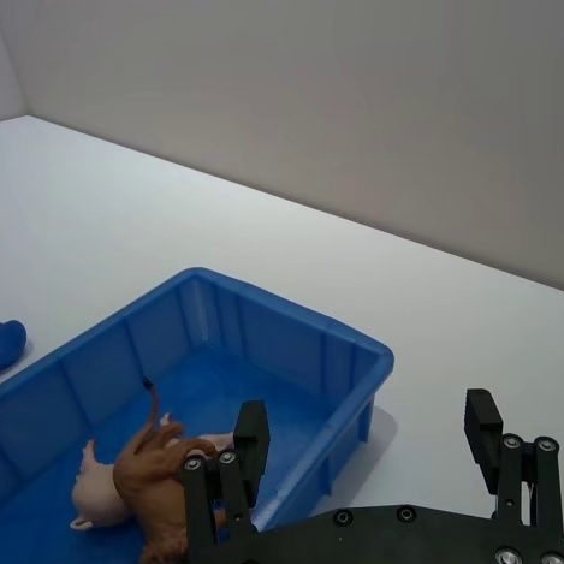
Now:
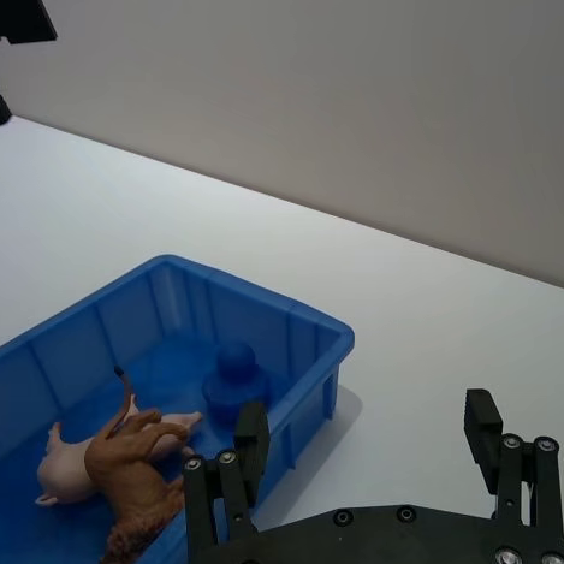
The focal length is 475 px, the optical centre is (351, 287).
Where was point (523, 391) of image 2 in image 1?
[563, 414]
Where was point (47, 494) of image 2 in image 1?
[82, 518]
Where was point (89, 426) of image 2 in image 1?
[119, 442]
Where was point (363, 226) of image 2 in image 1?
[391, 235]
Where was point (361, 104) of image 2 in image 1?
[392, 110]
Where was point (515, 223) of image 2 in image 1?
[550, 235]
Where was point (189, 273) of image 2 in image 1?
[219, 287]
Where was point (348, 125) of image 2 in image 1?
[377, 132]
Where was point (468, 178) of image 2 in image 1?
[502, 188]
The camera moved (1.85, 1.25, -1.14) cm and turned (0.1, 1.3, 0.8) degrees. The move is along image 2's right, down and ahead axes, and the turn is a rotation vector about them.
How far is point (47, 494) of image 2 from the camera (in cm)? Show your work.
Match in image 1: (82, 518)
Lens distortion: small
With the camera's turn undone = (82, 518) rotated by (-0.1, -1.3, -0.8) degrees = (71, 526)
Disparity in y = 526 − 494 = 32 px
Pixels from centre = 526 − 287 = 239 px
Depth = (focal length × move down − pixels from centre × move ahead) / disparity = (475 × 1.25 − 239 × (-1.14)) / 32 = (593.75 − (-272.46)) / 32 = 866.21 / 32 = 27.1 cm
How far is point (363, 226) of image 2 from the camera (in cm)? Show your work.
Match in image 1: (391, 235)
Lens distortion: small
With the camera's turn undone = (391, 235) rotated by (-0.1, -1.3, -0.8) degrees = (379, 235)
Disparity in x = 379 − 363 = 16 px
Pixels from centre = 379 − 351 = 28 px
Depth = (focal length × move right − pixels from centre × move ahead) / disparity = (475 × 1.85 − 28 × (-1.14)) / 16 = (878.75 − (-31.92)) / 16 = 910.67 / 16 = 56.9 cm
